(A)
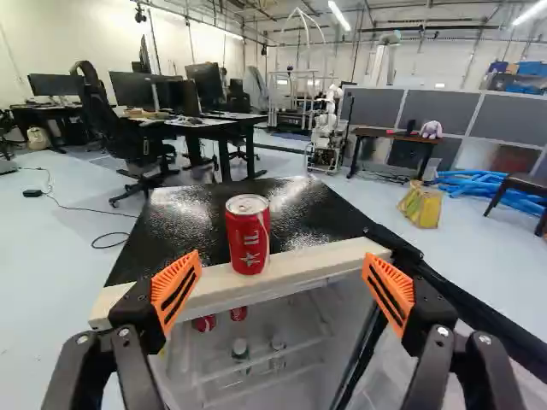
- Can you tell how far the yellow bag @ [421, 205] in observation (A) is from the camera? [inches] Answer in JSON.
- {"result_in": 74.3}
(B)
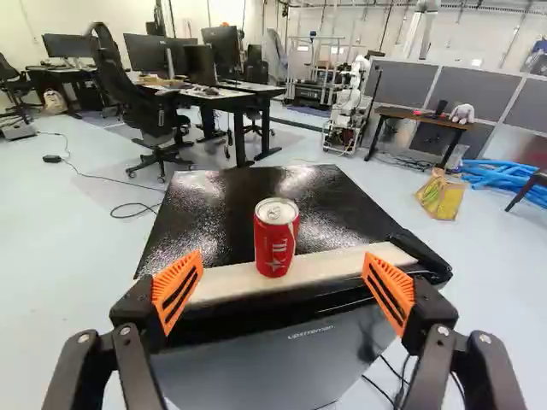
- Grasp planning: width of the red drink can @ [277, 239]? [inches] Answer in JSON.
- {"result_in": 2.1}
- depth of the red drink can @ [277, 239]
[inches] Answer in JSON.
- {"result_in": 9.6}
